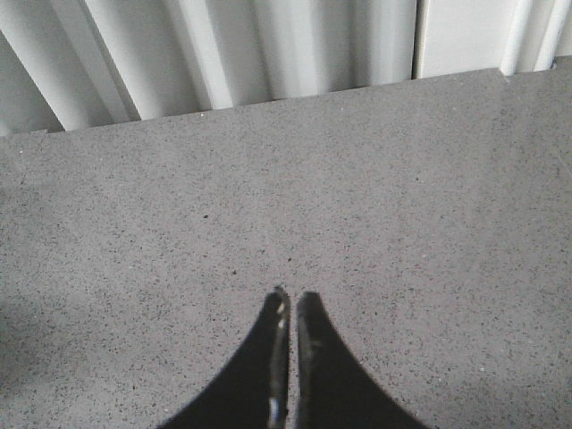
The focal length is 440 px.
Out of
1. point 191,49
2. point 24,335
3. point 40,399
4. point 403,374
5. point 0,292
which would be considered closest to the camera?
point 403,374

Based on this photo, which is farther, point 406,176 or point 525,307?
point 406,176

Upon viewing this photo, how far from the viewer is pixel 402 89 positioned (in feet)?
2.07

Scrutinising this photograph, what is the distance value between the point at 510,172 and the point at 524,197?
38mm

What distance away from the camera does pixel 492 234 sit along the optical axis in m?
0.45

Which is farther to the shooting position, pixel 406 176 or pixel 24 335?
pixel 406 176

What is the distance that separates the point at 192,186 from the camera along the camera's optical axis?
561mm

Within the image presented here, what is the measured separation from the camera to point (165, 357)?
0.41 metres

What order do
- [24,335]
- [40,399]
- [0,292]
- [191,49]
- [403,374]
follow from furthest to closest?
[191,49] → [0,292] → [24,335] → [40,399] → [403,374]

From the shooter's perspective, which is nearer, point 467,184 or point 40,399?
point 40,399

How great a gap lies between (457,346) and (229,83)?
1.515 feet

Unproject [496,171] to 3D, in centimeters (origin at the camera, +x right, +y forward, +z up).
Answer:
(23.6, 50.3, 3.9)

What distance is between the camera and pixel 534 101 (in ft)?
1.88

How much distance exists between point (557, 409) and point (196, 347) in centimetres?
30.3

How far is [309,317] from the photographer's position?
0.318 ft

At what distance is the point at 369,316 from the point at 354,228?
0.11 m

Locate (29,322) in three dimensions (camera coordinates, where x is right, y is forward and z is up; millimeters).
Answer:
(-268, 455, -121)

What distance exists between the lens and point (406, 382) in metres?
0.37

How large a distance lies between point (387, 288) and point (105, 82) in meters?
0.51

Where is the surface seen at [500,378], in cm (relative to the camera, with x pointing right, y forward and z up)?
(17.0, 35.7, -14.0)

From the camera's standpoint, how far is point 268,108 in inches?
25.60

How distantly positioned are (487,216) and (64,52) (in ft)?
1.94

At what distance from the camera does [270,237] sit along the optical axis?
48.8 centimetres
